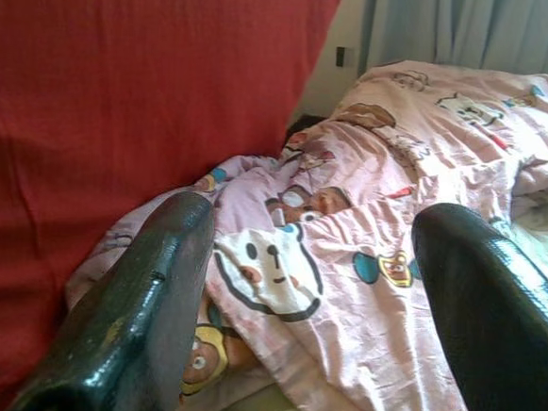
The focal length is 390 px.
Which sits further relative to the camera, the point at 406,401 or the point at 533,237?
the point at 533,237

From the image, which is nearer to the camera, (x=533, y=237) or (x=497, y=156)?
(x=533, y=237)

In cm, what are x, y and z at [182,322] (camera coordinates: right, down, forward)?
(-1.8, 2.3, 7.7)

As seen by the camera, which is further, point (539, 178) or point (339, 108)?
point (339, 108)

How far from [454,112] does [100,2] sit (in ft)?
3.226

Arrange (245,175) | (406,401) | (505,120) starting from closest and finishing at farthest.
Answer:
(406,401), (245,175), (505,120)

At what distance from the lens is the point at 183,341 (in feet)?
0.255

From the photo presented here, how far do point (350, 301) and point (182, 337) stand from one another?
1.619 ft

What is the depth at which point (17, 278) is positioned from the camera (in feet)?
1.523

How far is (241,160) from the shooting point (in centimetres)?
83.4

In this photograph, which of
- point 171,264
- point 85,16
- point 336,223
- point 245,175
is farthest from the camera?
point 245,175

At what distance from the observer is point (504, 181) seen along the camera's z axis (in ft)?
2.260

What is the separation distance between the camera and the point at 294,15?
680mm

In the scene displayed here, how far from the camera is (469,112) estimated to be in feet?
3.506

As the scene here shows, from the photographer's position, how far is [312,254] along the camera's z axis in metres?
0.585

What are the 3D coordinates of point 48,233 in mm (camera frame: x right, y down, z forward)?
(-275, 34, 470)

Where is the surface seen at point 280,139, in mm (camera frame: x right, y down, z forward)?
(16, -164, 951)

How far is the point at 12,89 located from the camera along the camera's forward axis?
1.140 ft

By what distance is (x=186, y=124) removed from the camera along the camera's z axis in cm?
59.1

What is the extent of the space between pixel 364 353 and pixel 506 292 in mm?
472

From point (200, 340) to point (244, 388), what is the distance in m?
0.096

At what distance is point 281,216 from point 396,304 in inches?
10.22

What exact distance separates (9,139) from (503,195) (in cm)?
73.5
